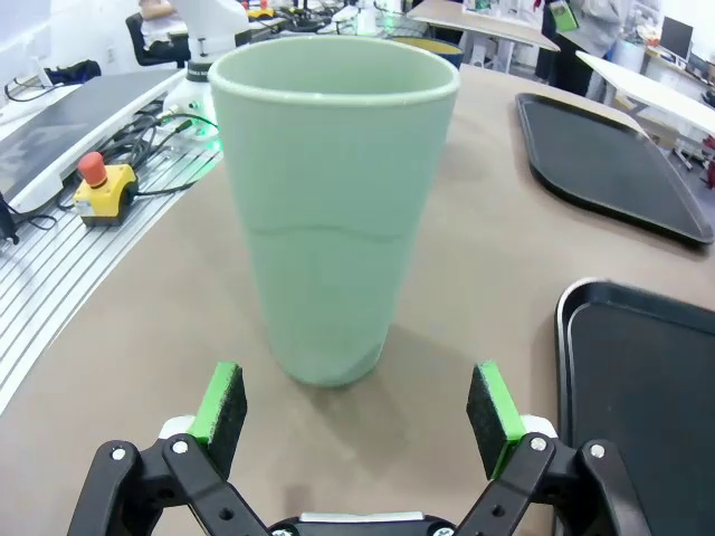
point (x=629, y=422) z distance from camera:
201 mm
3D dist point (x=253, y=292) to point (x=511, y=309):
176 mm
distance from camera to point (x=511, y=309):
267 mm
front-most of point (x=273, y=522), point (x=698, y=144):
Point (x=273, y=522)
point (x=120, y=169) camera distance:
512 mm
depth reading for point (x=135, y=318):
239 mm
